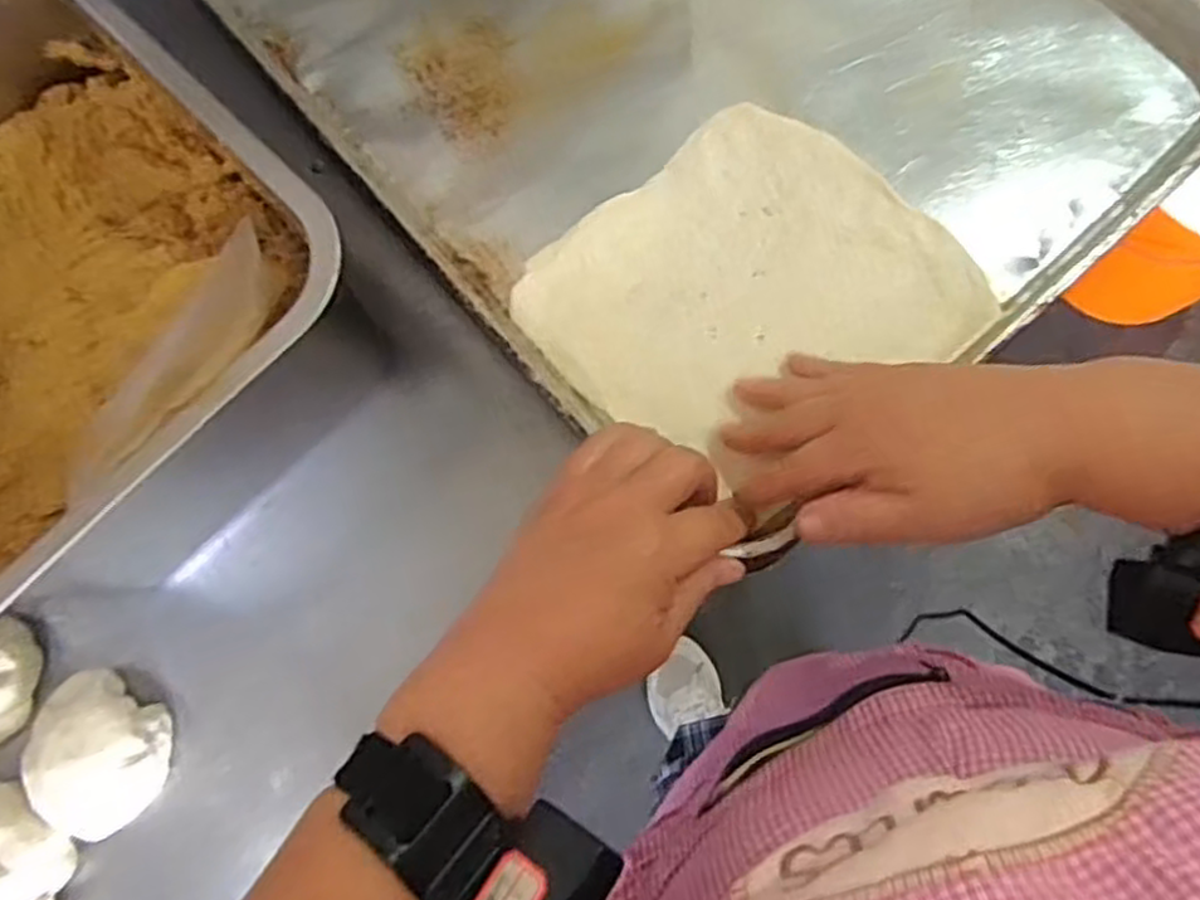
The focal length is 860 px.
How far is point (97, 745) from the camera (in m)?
0.449
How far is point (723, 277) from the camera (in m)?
0.435
